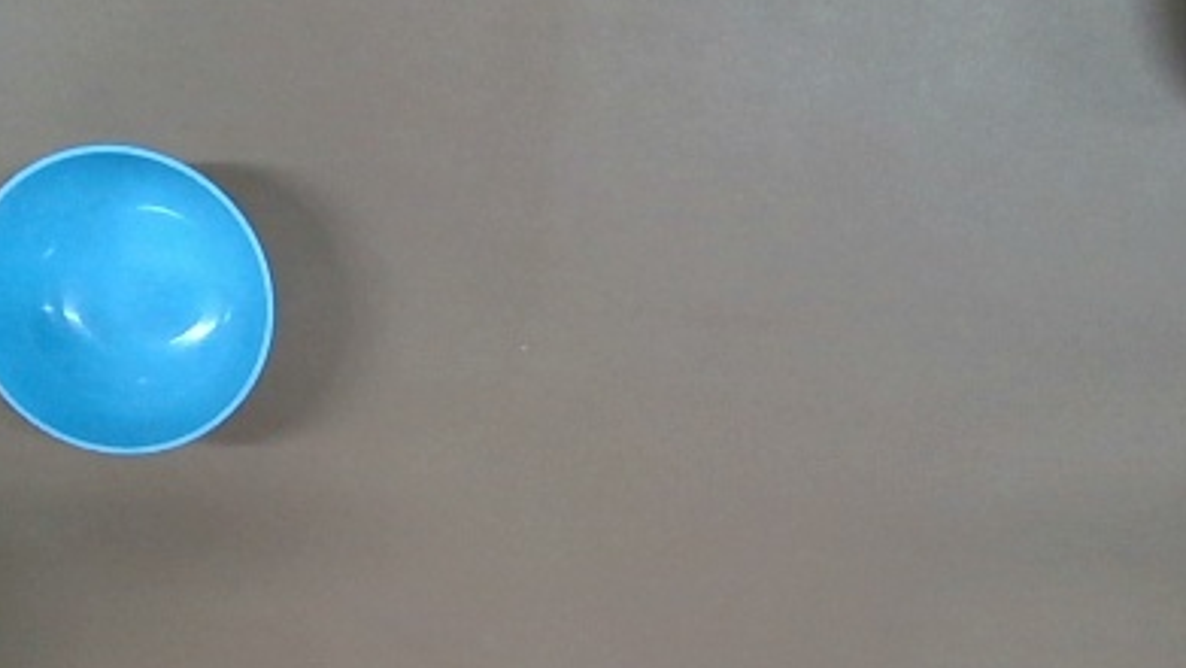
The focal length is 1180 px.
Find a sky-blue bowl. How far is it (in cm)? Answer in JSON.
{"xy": [116, 277], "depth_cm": 54.9}
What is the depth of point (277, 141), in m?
0.547
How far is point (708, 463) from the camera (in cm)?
58.6
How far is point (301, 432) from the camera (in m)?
0.579
